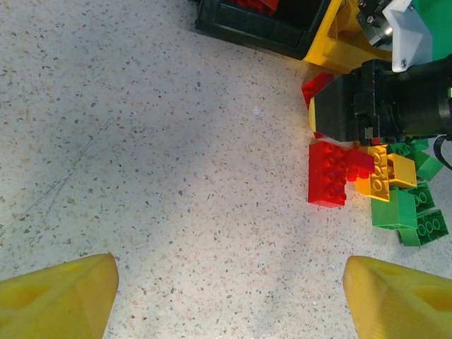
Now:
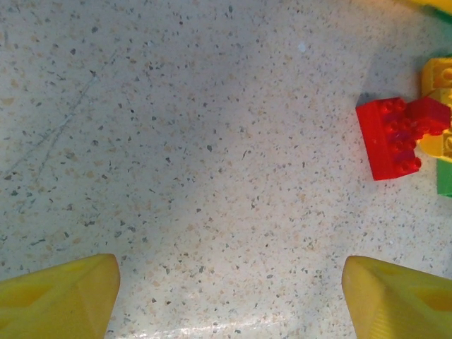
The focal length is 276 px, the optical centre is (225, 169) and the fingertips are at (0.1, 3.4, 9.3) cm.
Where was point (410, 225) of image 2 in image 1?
[349, 252]
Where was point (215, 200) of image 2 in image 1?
[184, 234]
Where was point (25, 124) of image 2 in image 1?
[38, 178]
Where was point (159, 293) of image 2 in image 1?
[138, 310]
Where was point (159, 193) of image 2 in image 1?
[139, 229]
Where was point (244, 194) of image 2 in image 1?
[208, 229]
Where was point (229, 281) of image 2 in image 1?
[195, 300]
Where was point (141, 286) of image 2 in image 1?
[123, 305]
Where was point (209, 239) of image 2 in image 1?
[179, 266]
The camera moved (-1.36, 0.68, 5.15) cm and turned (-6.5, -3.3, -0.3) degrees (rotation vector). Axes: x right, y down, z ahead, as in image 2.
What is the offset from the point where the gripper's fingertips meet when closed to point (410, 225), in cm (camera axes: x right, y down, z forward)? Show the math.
Match in image 1: (349, 252)
Lens distortion: small
Without the rotation = (349, 252) rotated by (6.5, 3.3, 0.3) degrees = (365, 221)
Shift in x = 365 − 410 = -45 px
Pixels from centre = 365 − 225 = 140 px
Depth = (focal length × move right − pixels from centre × move ahead) ÷ shift = (276 × (-1.36) − 140 × 5.15) ÷ (-45) = (-375.36 − 721) ÷ (-45) = -1096.36 ÷ (-45) = 24.4 cm
Right of the camera ≈ 16.6 cm
Down from the camera ≈ 5.1 cm
From the fingertips = (right, down, depth) − fingertips = (16.6, 5.1, 24.4) − (0.1, 3.4, 9.3) = (16.5, 1.7, 15.1) cm
Would the fingertips close on that exact spot? no
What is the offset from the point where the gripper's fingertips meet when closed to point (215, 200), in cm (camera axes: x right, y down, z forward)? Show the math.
Match in image 1: (184, 234)
Lens distortion: small
Without the rotation = (184, 234) rotated by (6.5, 3.3, 0.3) degrees = (201, 201)
Shift in x = 201 − 215 = -14 px
Pixels from centre = 201 − 225 = -24 px
Depth = (focal length × move right − pixels from centre × move ahead) ÷ shift = (276 × (-1.36) − (-24) × 5.15) ÷ (-14) = (-375.36 − (-123.6)) ÷ (-14) = -251.76 ÷ (-14) = 18.0 cm
Right of the camera = (x − centre x) × depth ÷ focal length = (215 − 225) × 18.0 ÷ 276 = -0.7 cm
Down from the camera = (y − centre y) × depth ÷ focal length = (200 − 169) × 18.0 ÷ 276 = 2.0 cm
From the fingertips = (right, down, depth) − fingertips = (-0.7, 2.0, 18.0) − (0.1, 3.4, 9.3) = (-0.8, -1.4, 8.7) cm
Would the fingertips close on that exact spot? no
